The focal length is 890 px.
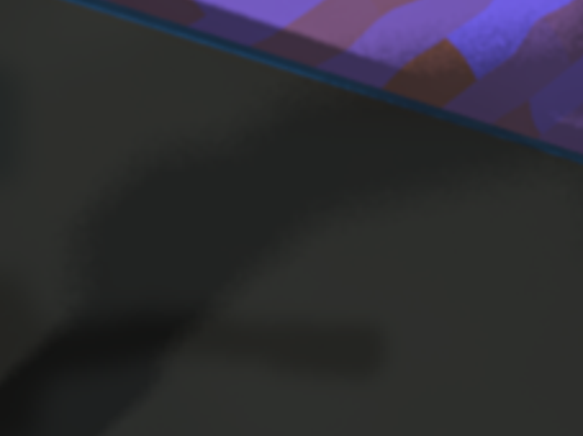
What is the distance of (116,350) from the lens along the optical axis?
0.434 ft

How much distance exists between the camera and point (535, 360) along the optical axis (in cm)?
15.9

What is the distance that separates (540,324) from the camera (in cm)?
15.9

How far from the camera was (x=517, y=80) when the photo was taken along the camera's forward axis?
162 millimetres

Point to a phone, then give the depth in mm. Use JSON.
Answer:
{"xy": [191, 273], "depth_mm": 135}

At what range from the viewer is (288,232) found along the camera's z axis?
5.52 inches
